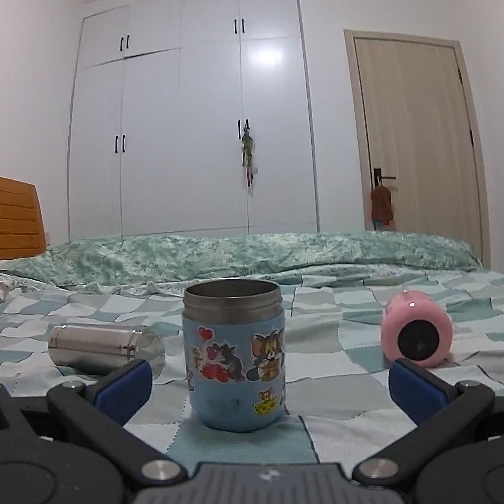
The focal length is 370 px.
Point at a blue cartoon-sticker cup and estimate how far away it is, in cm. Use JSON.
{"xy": [235, 356], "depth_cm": 26.0}
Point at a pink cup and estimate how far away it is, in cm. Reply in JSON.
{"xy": [417, 336], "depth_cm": 36.8}
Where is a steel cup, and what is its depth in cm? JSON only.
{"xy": [105, 346], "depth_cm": 38.9}
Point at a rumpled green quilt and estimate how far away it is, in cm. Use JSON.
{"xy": [253, 256], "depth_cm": 118.2}
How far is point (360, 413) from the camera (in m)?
0.278
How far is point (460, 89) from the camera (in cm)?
225.1
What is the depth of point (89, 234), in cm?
234.9
